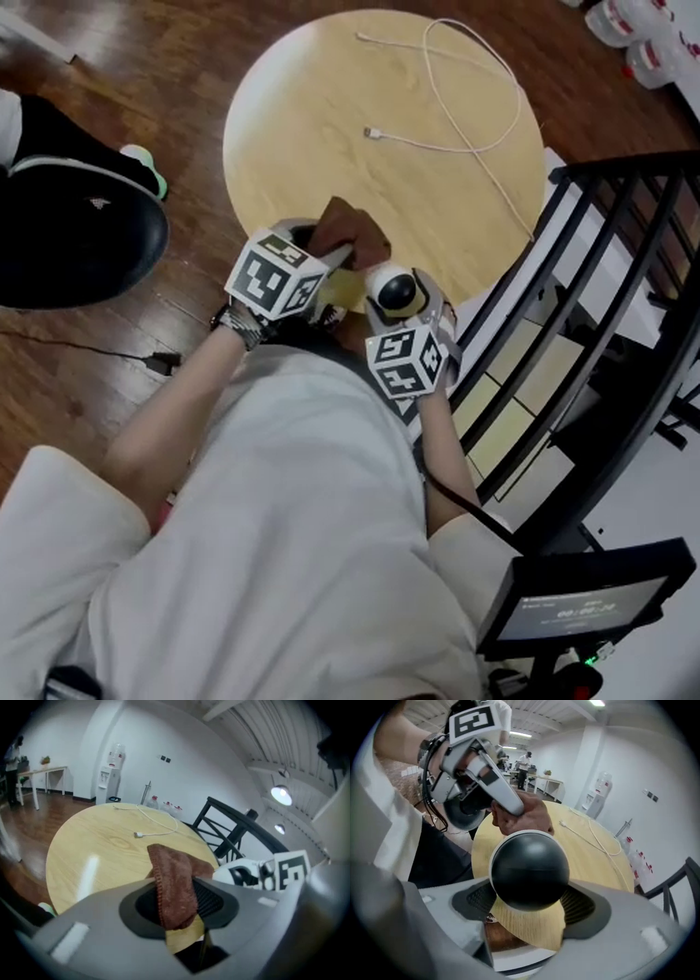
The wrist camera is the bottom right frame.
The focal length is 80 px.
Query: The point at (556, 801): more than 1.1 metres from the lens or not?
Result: yep
